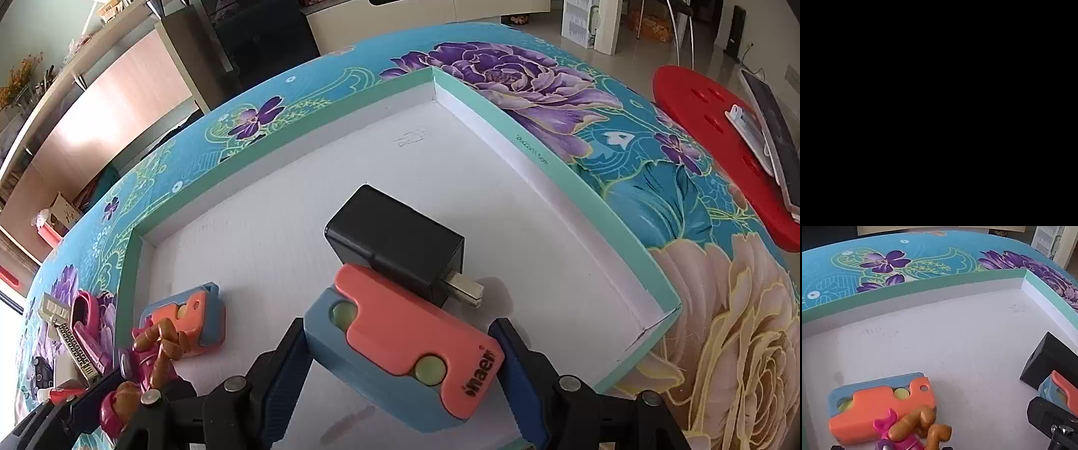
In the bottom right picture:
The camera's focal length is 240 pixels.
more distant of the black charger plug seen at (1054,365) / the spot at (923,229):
the spot at (923,229)
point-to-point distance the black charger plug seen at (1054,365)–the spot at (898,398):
4.6 in
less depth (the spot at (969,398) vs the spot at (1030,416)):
the spot at (1030,416)
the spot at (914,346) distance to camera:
7.9 in
